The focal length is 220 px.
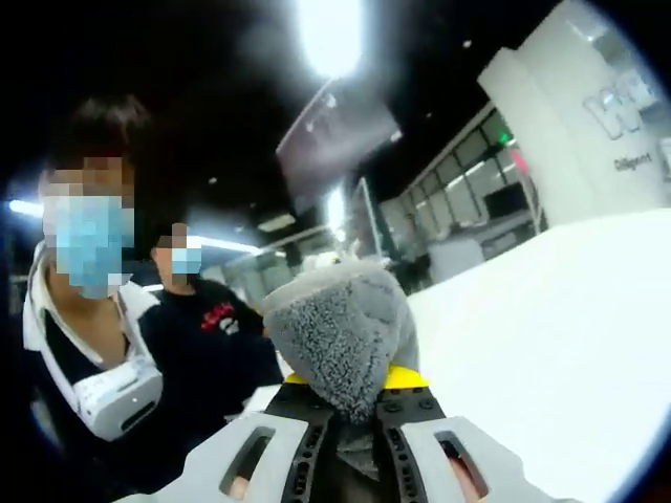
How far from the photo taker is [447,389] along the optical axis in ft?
0.649

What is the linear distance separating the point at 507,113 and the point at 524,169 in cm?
67.9

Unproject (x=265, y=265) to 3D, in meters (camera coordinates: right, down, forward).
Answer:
(-1.754, 0.124, 4.463)

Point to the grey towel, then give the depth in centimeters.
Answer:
(338, 335), 8.0 centimeters

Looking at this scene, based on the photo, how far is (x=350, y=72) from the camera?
506 millimetres

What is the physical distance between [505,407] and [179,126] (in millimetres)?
2493

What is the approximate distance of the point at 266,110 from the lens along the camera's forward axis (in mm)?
1712

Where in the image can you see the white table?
[545, 346]

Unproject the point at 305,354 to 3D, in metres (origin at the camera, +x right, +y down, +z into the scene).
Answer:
(-0.017, 0.036, 0.079)

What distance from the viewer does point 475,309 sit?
0.369 m

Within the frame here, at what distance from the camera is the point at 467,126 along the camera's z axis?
9.378 feet

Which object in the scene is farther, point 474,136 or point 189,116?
point 474,136

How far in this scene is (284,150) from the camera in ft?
2.865

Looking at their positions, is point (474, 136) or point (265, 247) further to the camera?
point (265, 247)

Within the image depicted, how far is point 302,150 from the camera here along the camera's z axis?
78.8cm

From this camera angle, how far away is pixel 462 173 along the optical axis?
3.628 m

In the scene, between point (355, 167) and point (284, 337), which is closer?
point (284, 337)

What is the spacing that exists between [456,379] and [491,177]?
3.916 meters

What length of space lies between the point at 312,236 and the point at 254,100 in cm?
328.7
